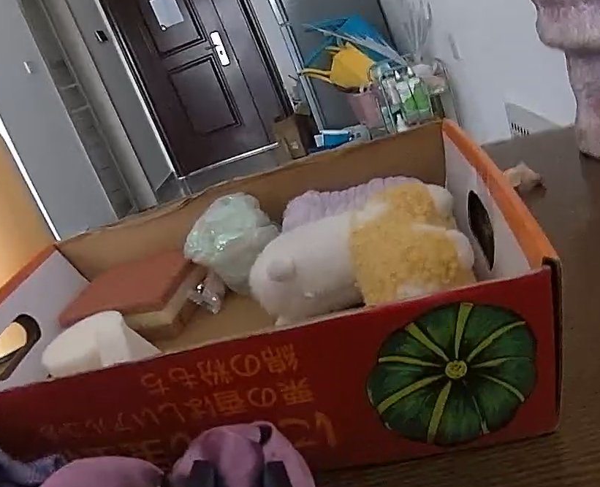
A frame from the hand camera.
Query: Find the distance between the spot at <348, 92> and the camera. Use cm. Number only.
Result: 270.5
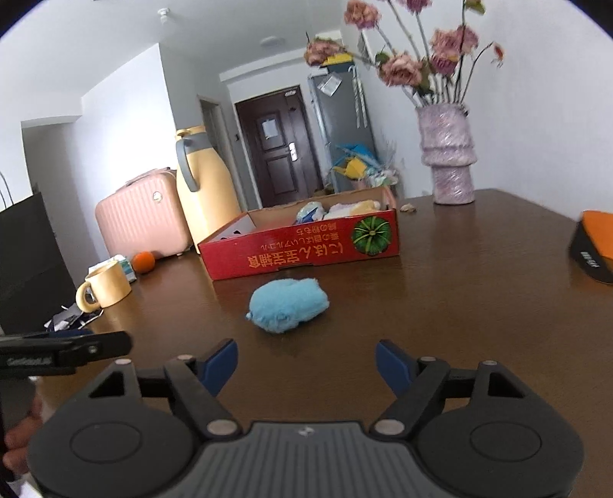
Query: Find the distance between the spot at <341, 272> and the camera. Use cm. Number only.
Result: 40.0
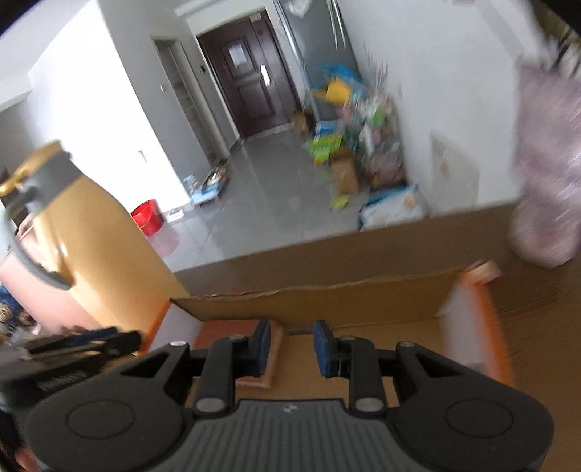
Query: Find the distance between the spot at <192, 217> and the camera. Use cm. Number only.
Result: 260.8
